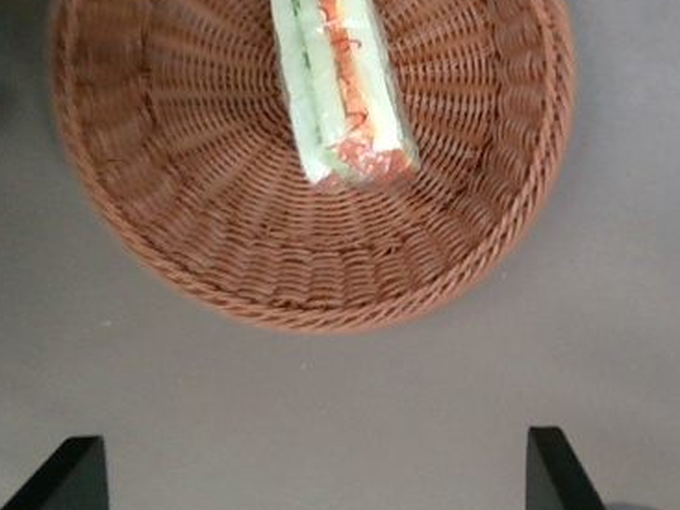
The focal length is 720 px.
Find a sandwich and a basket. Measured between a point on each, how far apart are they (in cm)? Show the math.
Sandwich: at (340, 62), depth ~ 35.1 cm
Basket: at (178, 162), depth ~ 45.4 cm
Difference in the image plane ~ 12.3 cm
Depth difference = 45.4 - 35.1 = 10.3 cm
Total distance = sqrt(difference in the image plane**2 + depth difference**2) = sqrt(12.3**2 + 10.3**2) = 16.0 cm
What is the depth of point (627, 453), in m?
0.530
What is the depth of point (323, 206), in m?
0.461
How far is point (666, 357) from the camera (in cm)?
50.7
